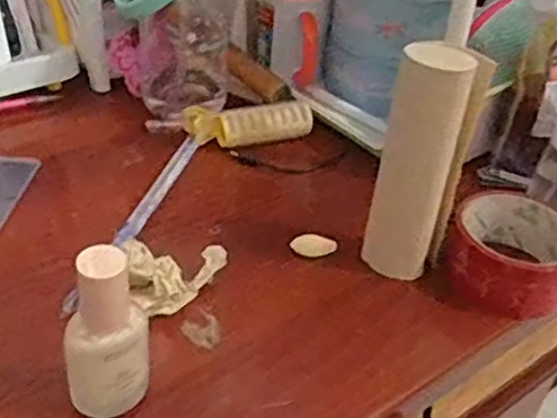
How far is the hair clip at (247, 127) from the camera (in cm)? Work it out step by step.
Endpoints: (184, 129), (313, 121)
Real size ≈ 11.7 cm
Size in the image = √((313 − 184)² + (129 − 121)²) = 129 px
Focal length ≈ 720 px
Depth = focal length × real size ÷ size in the image = 720 × 11.7 ÷ 129 = 65.3 cm
